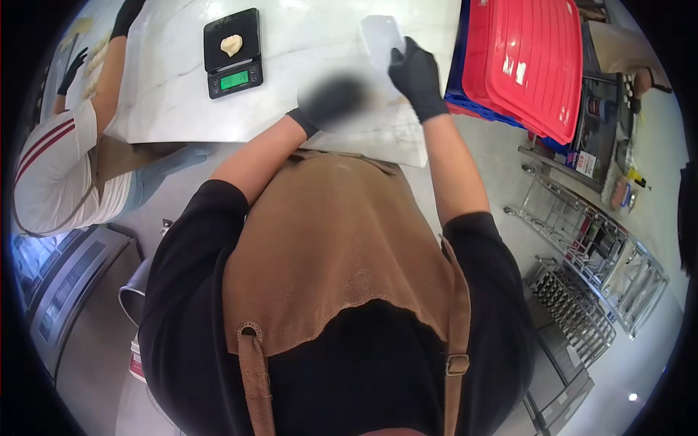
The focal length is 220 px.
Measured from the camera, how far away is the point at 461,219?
13.46 inches

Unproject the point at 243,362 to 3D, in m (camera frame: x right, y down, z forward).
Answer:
(-0.080, 0.103, 0.123)

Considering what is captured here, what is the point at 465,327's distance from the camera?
0.16 metres

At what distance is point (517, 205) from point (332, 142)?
2.30m

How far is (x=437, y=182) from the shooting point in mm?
359

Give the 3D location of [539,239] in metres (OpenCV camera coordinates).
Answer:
(2.345, 0.245, 2.130)

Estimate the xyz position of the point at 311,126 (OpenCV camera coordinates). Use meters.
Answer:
(-0.080, -0.173, 0.383)

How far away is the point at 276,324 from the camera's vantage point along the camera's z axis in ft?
0.48

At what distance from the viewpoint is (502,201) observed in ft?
6.10

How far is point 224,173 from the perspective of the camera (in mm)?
310

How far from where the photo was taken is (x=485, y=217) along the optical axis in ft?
1.09

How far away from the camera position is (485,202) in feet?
1.09

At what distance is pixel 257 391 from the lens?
0.373ft
